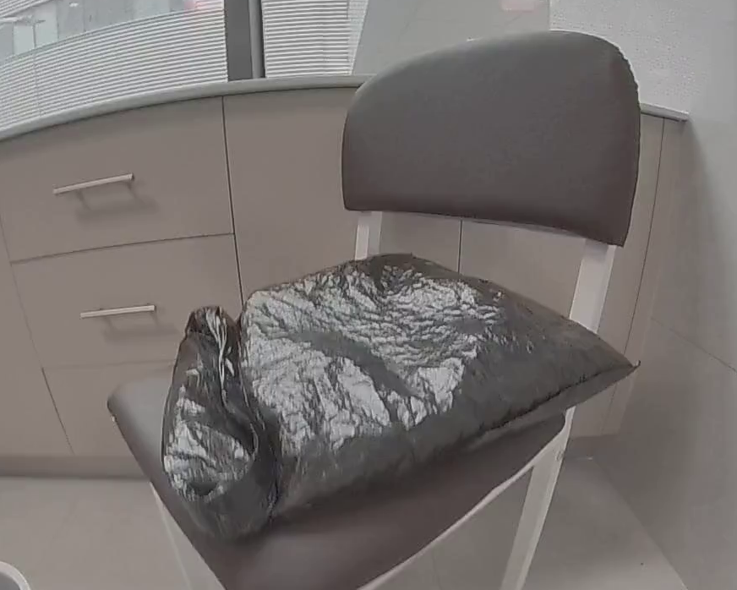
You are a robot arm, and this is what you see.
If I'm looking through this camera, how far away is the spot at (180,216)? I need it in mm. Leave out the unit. 694
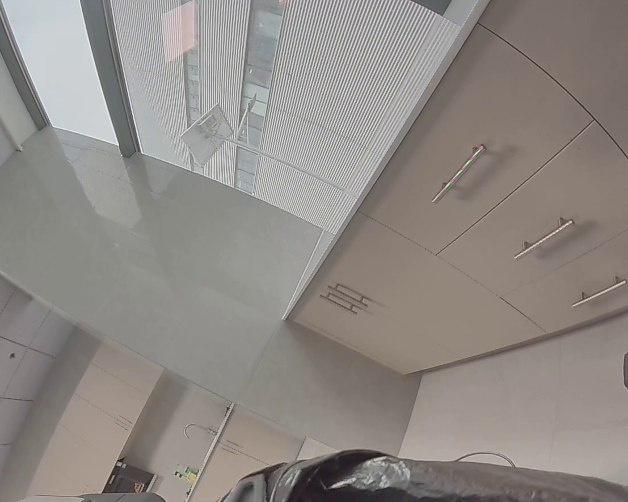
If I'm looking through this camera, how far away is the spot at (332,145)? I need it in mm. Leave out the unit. 1218
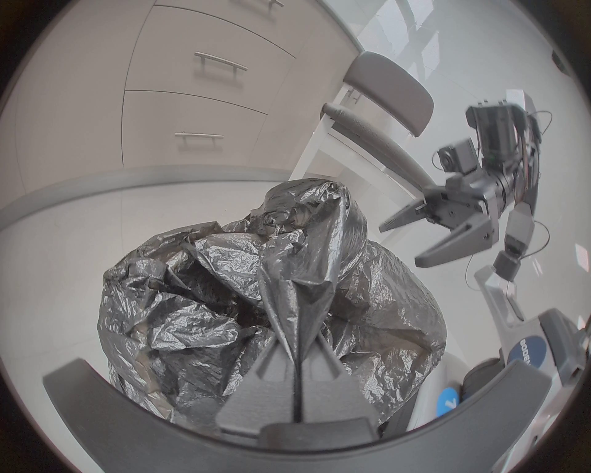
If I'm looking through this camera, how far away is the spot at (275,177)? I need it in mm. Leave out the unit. 822
